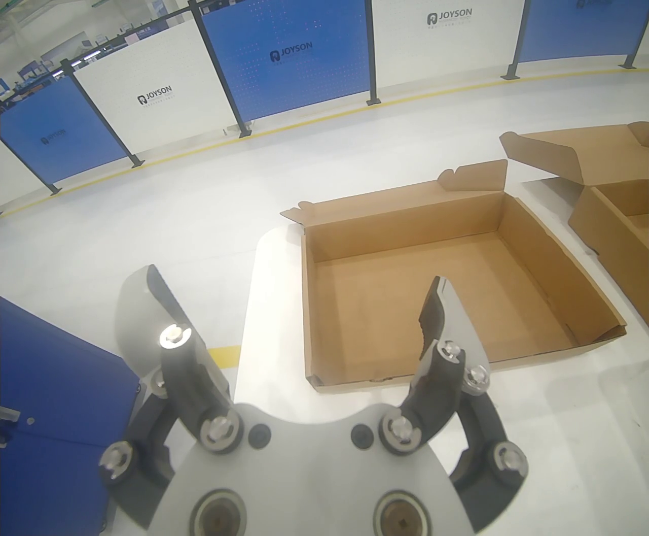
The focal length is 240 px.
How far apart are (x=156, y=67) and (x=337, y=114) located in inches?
76.45

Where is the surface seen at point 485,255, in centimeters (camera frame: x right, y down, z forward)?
(25.9, -1.9, 35.9)

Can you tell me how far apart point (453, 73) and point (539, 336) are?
340.0 cm

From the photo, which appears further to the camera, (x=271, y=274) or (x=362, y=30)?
(x=362, y=30)

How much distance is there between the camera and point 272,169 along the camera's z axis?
7.278 ft

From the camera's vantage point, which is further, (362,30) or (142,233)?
(362,30)

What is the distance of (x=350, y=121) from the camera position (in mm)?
2559

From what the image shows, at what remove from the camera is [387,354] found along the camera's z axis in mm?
298

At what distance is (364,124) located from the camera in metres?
2.440

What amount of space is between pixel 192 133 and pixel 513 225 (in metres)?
3.493

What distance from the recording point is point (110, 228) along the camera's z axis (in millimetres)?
2161

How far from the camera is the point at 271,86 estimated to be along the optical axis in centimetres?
254.1

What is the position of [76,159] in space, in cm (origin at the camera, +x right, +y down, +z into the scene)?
(-312.3, -142.3, 296.1)

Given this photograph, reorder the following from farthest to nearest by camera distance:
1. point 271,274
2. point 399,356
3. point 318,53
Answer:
point 318,53 → point 271,274 → point 399,356

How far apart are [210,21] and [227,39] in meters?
0.198

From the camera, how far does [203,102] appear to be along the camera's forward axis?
2.618 m

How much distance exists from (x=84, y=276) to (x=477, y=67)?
166.93 inches

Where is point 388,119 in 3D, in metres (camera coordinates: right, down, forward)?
(0.755, -1.505, 2.414)

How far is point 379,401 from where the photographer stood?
0.272 metres

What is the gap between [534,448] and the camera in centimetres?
21.3

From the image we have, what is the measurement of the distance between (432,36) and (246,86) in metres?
1.947

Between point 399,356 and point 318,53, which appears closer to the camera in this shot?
point 399,356

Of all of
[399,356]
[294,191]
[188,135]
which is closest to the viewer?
[399,356]
